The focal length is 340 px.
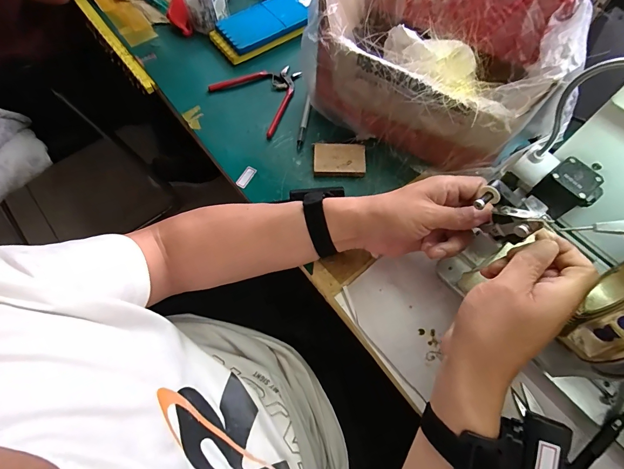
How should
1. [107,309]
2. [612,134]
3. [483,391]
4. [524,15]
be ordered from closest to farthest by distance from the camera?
1. [483,391]
2. [107,309]
3. [612,134]
4. [524,15]

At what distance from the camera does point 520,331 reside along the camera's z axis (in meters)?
0.25

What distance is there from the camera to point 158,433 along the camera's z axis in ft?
0.81

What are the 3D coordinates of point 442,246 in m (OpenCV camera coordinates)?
(0.136, 0.012, 0.352)

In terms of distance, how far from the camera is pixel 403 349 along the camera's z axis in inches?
15.07

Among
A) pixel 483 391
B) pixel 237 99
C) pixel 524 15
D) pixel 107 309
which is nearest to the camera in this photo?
pixel 483 391

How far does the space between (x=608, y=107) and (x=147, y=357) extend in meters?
0.49

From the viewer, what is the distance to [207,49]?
0.57m

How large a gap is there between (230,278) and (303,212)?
0.12m

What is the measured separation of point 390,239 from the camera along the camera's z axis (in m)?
0.36

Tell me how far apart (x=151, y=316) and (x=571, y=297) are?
0.38 metres

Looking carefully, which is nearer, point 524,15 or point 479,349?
point 479,349

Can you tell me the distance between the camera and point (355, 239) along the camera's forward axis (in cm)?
37.7

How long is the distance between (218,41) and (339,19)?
10.13 inches

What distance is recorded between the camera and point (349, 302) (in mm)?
400

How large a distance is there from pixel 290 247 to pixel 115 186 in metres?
0.97

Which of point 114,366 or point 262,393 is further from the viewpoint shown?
point 262,393

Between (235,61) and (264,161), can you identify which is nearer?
(264,161)

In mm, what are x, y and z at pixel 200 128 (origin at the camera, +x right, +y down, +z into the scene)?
(-166, -157, 504)

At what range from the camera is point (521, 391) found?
14.26 inches

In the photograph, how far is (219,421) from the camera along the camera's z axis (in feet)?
1.11

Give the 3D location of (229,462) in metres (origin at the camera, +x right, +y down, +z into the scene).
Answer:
(-0.075, 0.207, 0.307)

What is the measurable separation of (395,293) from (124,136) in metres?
0.82
